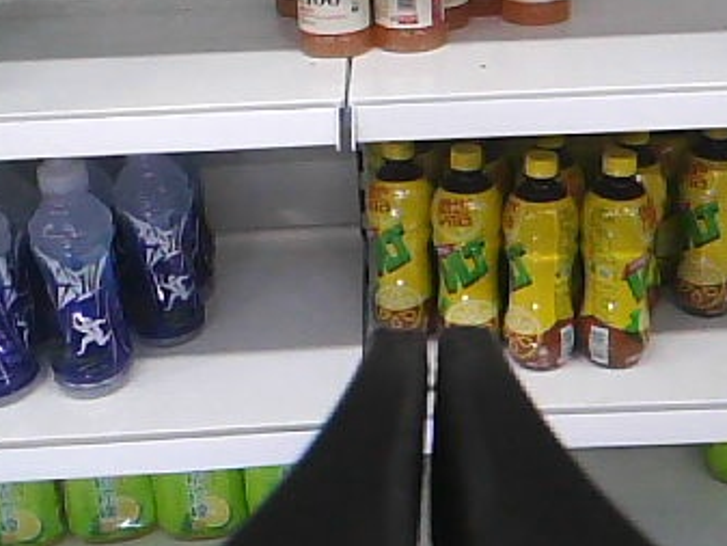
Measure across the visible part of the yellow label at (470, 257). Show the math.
Physical size ≈ 5.4 cm
Endpoints: (439, 257), (497, 257)
Size in pixels = 497 − 439 = 58 px
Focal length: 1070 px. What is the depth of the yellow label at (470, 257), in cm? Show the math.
Distance = focal length × physical size ÷ size in pixels = 1070 × 5.4 ÷ 58 = 99.6 cm
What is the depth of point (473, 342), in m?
0.119
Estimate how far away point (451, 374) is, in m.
0.104
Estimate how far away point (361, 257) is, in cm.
120.1
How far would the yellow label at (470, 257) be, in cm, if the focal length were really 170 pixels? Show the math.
Distance = focal length × physical size ÷ size in pixels = 170 × 5.4 ÷ 58 = 15.8 cm
